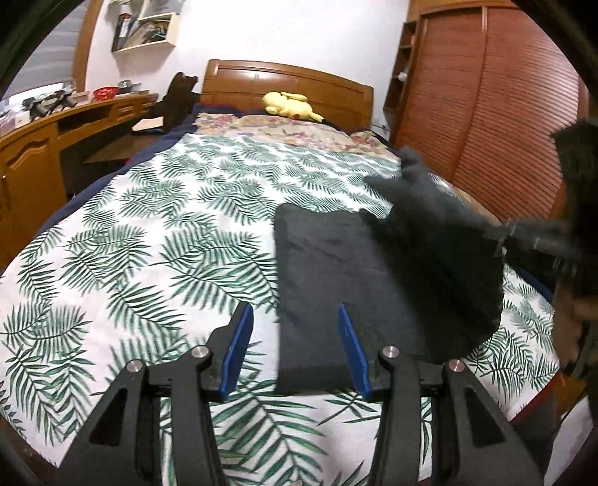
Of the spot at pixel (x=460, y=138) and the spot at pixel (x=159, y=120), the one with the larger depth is the spot at pixel (x=159, y=120).
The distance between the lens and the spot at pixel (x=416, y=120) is 1.317 metres.
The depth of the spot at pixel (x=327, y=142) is 1.269 metres.
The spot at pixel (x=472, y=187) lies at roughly 0.928 metres from the camera.
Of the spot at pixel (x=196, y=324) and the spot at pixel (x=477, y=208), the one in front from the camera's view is the spot at pixel (x=196, y=324).
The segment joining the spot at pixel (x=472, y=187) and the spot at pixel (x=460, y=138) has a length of 0.306 metres.
